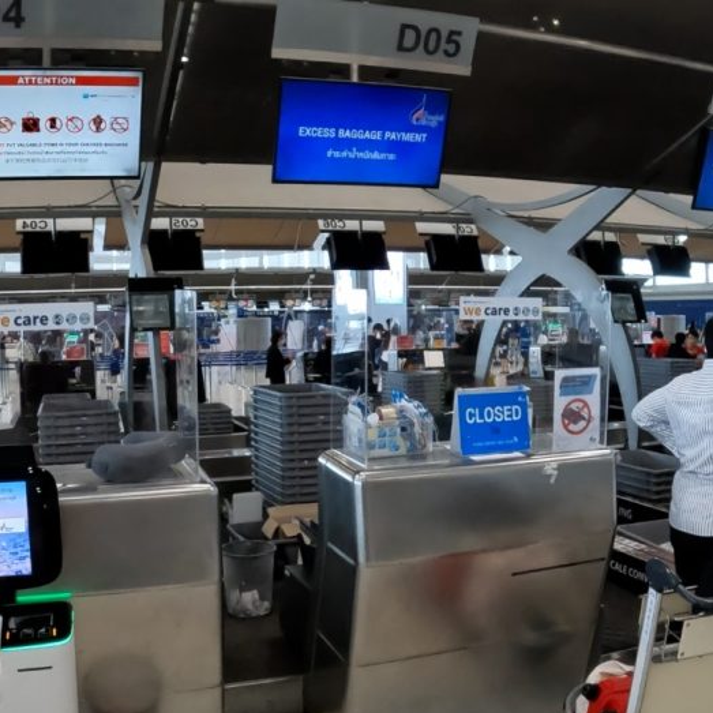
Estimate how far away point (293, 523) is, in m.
5.44
